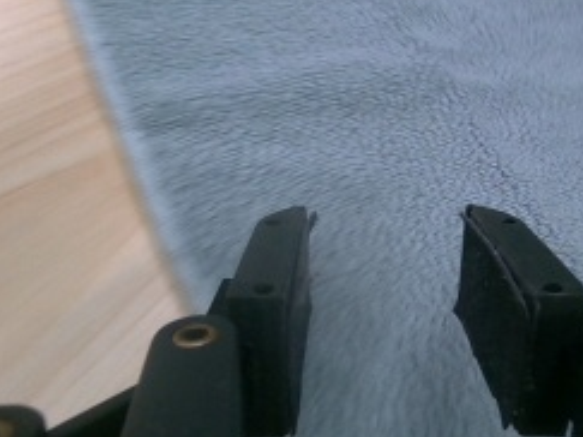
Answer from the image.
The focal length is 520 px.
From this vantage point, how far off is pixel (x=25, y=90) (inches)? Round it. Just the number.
6
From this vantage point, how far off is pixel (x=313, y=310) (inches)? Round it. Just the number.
4
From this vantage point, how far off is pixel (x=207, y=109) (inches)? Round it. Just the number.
6
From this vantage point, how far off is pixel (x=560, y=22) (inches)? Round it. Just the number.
9
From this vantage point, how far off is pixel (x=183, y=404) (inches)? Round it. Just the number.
2
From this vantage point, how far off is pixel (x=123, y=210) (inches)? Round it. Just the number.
5
